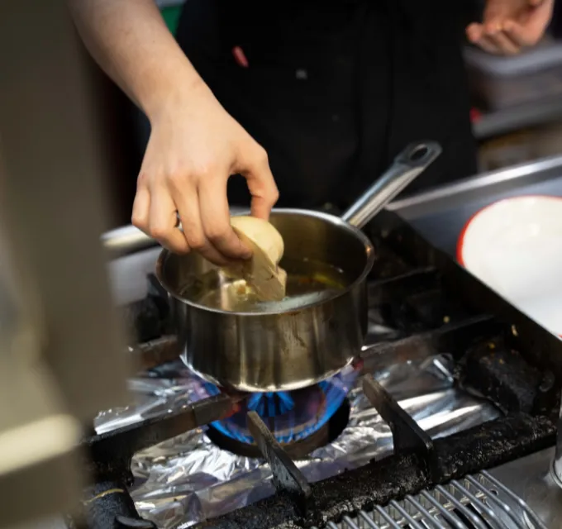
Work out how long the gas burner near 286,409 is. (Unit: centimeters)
10.7
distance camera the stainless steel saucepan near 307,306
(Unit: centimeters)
77.6
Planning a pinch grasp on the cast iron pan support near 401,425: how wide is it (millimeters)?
18
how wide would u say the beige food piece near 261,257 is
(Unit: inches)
1.7
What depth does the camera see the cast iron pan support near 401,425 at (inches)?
31.4
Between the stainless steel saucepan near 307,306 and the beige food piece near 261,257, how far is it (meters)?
0.078
